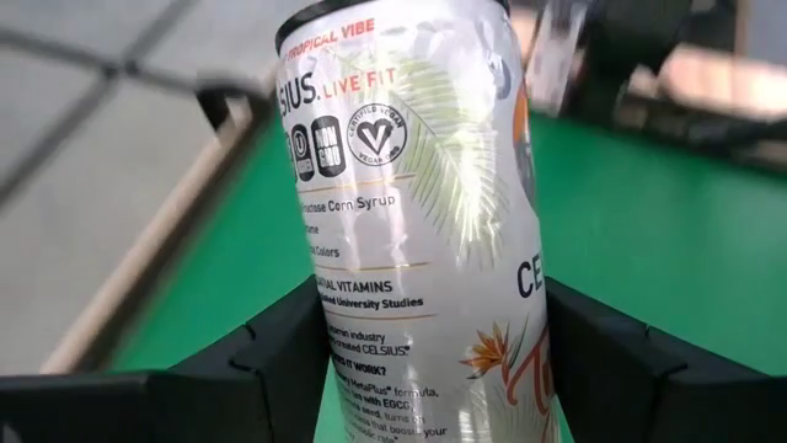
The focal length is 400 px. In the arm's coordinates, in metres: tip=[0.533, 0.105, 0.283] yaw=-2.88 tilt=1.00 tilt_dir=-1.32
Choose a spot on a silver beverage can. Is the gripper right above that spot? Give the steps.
Silver beverage can: pixel (418, 211)
Where the gripper would land: (434, 294)
Error right in the image: about -0.006 m
Error up in the image: about -0.003 m
Image right, in the arm's axes = (cos(yaw), sin(yaw)) = (cos(-2.88), sin(-2.88)) = (-0.966, -0.259)
Image up, in the arm's axes = (-sin(yaw), cos(yaw)) = (0.259, -0.966)
Move = error right * image right + error up * image up = -0.006 * (-0.966, -0.259) + (-0.003) * (0.259, -0.966) = (0.005, 0.004) m
New position = tip + move = (0.533, 0.105) + (0.005, 0.004) = (0.538, 0.109) m
Length of the move = sqrt(0.005^2 + 0.004^2) = 0.006 m
Lined up (within 0.02 m)? 0.006 < 0.02, so yes
